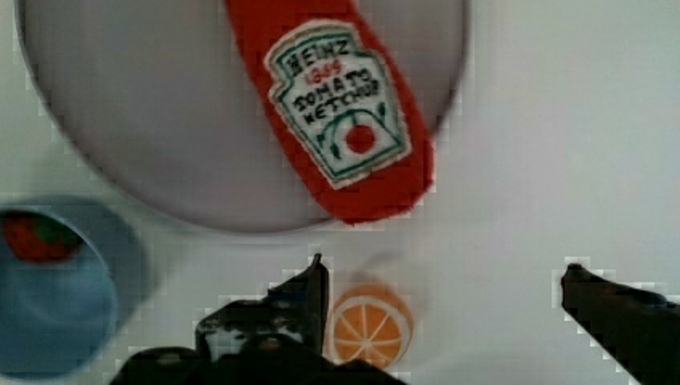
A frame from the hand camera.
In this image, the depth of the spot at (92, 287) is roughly 285 millimetres.
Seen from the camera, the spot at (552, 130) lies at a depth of 298 millimetres.
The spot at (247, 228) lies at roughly 281 millimetres from the camera.
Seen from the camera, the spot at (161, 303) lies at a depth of 279 millimetres.
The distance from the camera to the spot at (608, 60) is 307 millimetres.
